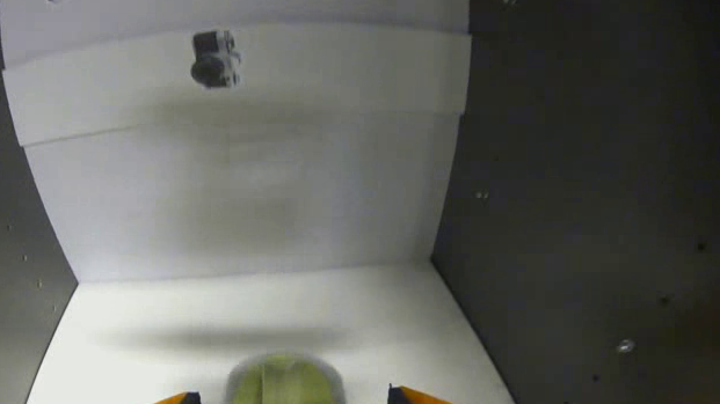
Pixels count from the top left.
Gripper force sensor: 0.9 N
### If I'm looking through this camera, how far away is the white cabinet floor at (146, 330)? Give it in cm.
~23.6 centimetres.

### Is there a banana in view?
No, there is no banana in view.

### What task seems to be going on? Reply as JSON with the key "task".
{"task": "moving a green object in or out of a white-lined compartment"}

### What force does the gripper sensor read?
0.9 N

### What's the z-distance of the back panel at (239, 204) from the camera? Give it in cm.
~27.9 centimetres.

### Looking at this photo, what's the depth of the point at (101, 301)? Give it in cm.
~25.6 centimetres.

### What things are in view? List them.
Green rounded object, orange gripper tips, white panels, dark side walls, small picture of a camera

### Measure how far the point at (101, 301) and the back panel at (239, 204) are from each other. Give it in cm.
~15.7 centimetres.

